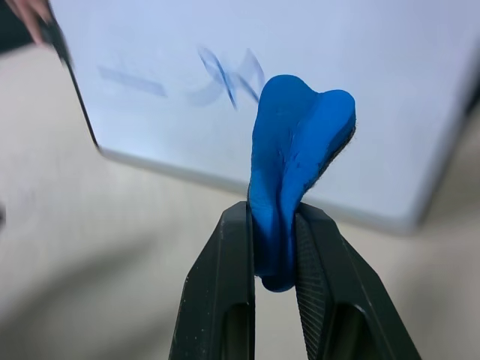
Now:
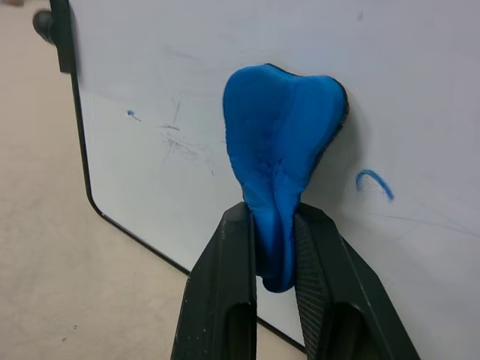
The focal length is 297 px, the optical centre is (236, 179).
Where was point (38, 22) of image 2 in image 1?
[54, 35]
